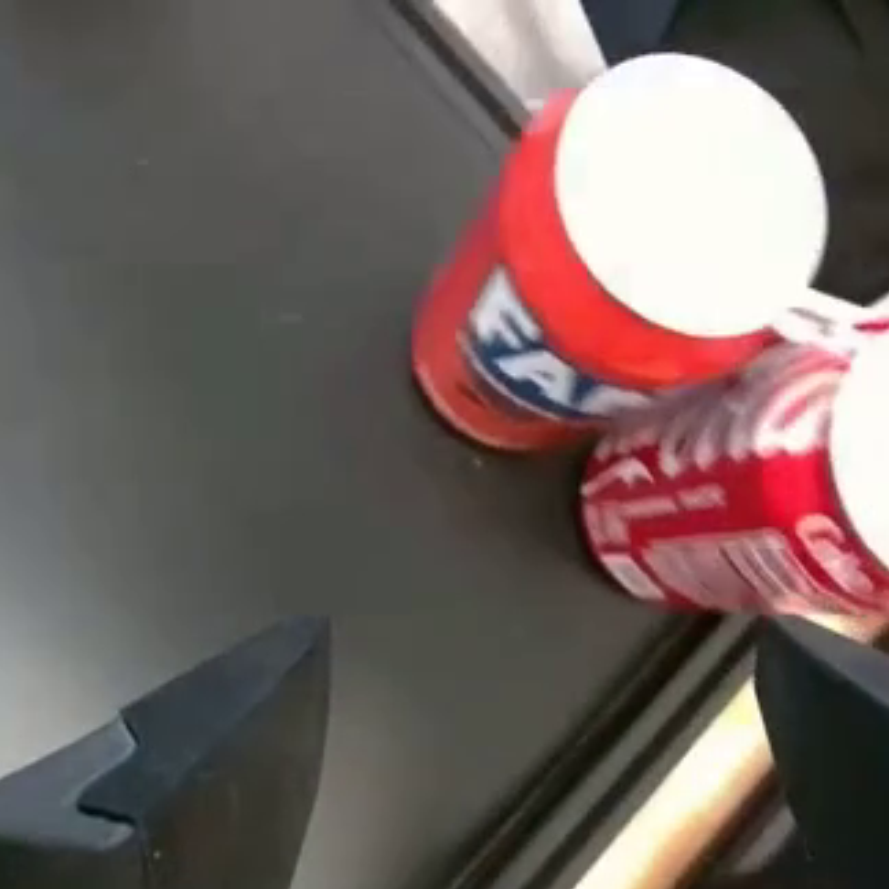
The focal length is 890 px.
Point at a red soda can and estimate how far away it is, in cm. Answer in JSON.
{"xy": [624, 273], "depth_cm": 15.9}
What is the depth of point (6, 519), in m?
0.24
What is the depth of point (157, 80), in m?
0.26
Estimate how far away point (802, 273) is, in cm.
16.8
